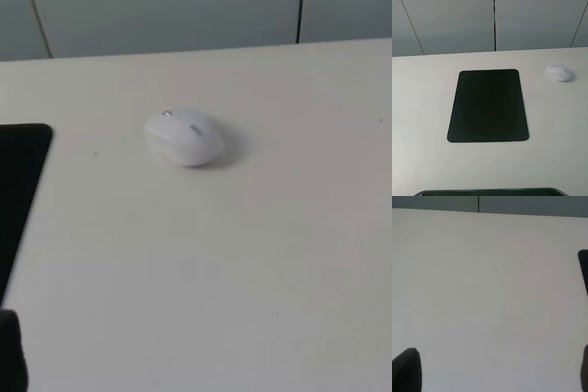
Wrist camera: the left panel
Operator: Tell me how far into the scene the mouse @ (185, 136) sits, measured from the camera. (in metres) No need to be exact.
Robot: 0.48 m.
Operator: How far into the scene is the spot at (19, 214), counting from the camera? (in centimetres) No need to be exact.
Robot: 45 cm.
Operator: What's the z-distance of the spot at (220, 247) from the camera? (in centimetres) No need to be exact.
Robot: 40 cm.
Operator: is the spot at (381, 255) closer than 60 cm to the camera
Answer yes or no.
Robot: Yes.
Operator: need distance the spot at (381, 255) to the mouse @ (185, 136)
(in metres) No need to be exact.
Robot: 0.24 m.
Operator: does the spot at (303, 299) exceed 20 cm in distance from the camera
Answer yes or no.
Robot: Yes.
